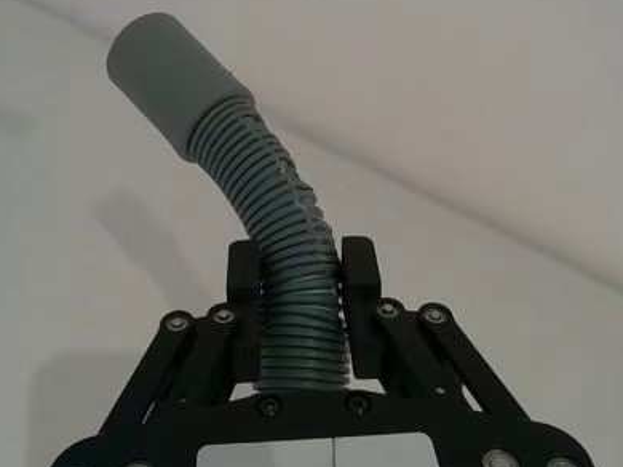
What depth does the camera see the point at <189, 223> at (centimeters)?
approximately 33.8 centimeters
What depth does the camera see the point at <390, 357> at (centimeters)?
approximately 15.0 centimeters
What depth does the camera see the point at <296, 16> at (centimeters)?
approximately 38.9 centimeters
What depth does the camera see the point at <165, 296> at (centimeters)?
approximately 30.4 centimeters
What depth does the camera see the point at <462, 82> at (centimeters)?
approximately 37.1 centimeters
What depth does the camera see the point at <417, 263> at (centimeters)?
approximately 36.1 centimeters
